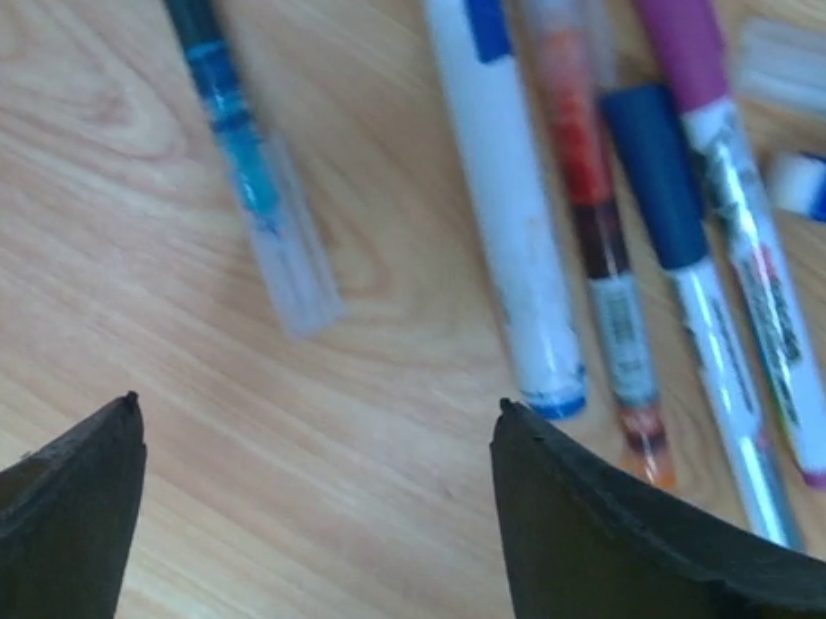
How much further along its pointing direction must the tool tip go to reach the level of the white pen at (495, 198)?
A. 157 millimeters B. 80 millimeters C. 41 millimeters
C
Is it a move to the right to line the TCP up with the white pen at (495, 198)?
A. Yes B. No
A
